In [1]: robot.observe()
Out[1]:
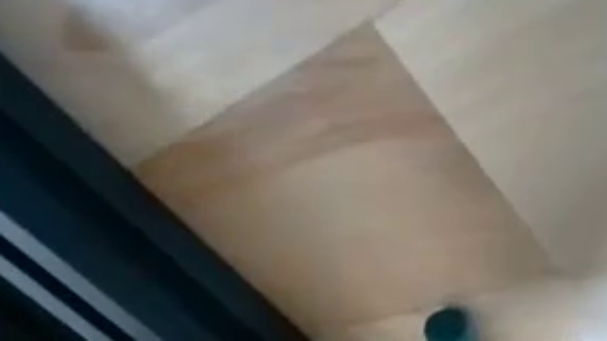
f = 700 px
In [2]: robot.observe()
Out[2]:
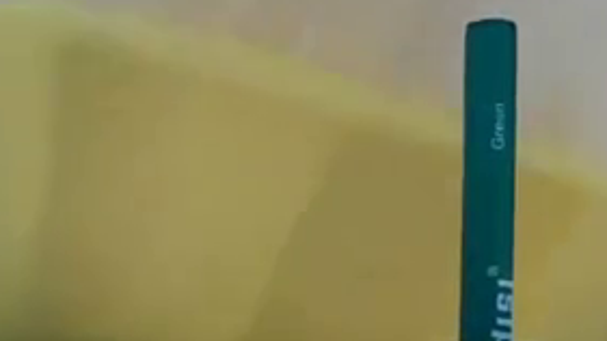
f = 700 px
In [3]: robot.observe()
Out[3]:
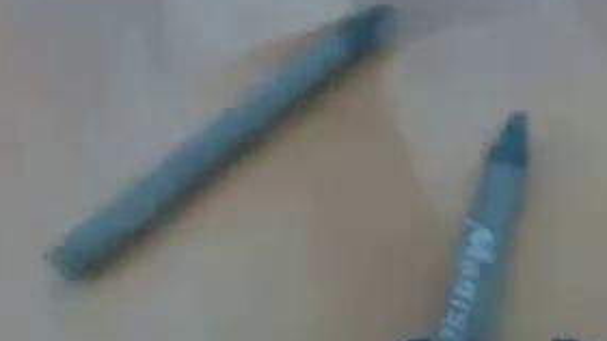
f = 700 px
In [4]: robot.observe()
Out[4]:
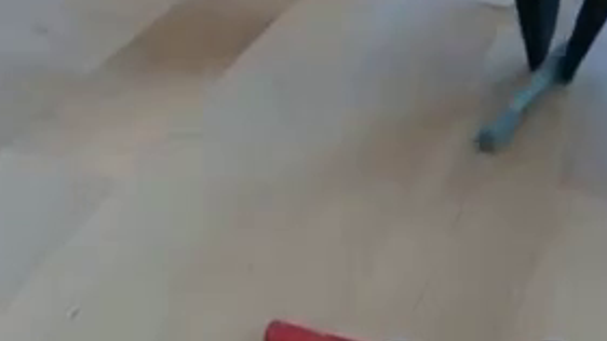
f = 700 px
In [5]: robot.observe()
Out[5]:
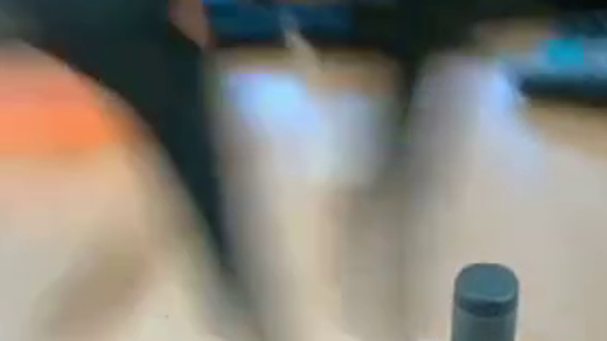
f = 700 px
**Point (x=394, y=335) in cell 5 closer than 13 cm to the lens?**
No.

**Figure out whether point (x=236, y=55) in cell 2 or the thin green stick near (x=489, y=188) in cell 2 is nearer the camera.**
The thin green stick near (x=489, y=188) in cell 2 is the nearer one.

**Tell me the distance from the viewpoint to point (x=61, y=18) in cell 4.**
Around 33.4 cm.

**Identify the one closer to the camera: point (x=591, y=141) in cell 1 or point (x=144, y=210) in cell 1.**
point (x=591, y=141) in cell 1

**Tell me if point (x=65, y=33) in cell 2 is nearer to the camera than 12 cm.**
No.

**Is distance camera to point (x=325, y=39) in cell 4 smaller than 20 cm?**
No.

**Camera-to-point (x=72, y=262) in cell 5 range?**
The depth is 39.2 cm.

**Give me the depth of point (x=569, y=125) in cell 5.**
39.6 cm from the camera.

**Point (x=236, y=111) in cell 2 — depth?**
Point (x=236, y=111) in cell 2 sits about 21.6 cm away.

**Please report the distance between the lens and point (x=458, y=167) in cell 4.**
Approximately 24.7 cm.

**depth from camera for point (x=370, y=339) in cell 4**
I'd estimate 19.2 cm.

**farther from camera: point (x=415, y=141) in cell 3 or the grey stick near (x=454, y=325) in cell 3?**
Probably point (x=415, y=141) in cell 3.

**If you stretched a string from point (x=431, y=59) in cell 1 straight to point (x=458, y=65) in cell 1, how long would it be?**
roughly 0.3 cm

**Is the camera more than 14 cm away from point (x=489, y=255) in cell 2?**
No.

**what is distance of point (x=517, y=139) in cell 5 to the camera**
39.5 cm from the camera.

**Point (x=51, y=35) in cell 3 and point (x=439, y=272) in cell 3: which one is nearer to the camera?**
Point (x=439, y=272) in cell 3 is closer.

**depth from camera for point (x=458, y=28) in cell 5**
13.4 cm, roughly.

